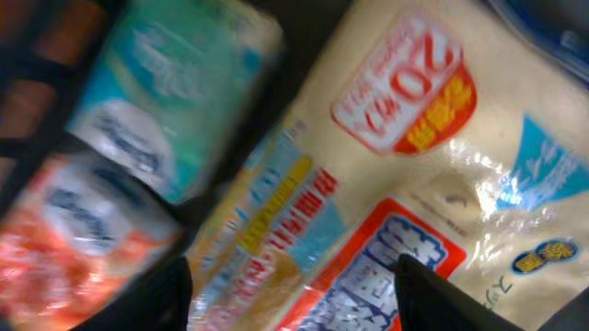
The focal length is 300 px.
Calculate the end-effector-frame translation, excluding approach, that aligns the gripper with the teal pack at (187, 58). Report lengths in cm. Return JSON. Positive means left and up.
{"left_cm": 3.4, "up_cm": 6.1}

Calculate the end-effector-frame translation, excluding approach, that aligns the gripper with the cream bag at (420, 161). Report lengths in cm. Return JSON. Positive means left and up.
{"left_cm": -3.9, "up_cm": 3.3}

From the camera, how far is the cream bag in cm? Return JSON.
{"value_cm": 9.1}

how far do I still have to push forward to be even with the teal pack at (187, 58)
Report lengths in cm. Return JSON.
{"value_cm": 3.1}

